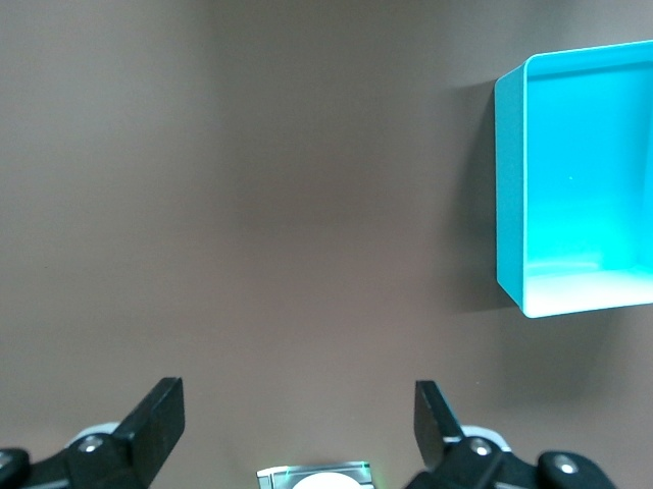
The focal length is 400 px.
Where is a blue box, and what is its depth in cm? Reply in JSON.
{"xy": [574, 109], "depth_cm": 55.1}
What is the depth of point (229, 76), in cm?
52.5
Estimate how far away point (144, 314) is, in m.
0.60
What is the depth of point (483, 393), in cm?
66.1
